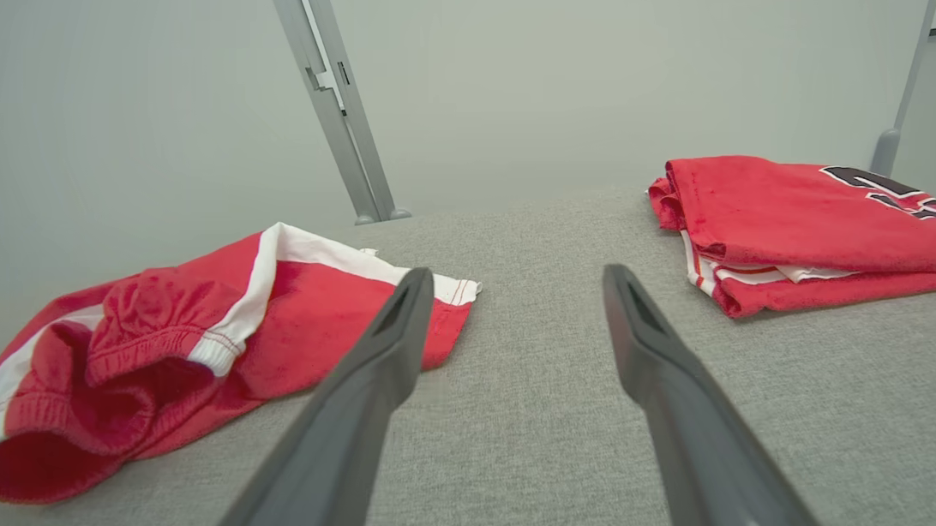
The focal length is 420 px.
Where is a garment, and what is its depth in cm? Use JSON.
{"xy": [158, 352], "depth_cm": 20.9}
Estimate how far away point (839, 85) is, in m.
0.720
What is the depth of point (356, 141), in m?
0.722
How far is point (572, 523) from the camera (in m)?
0.171
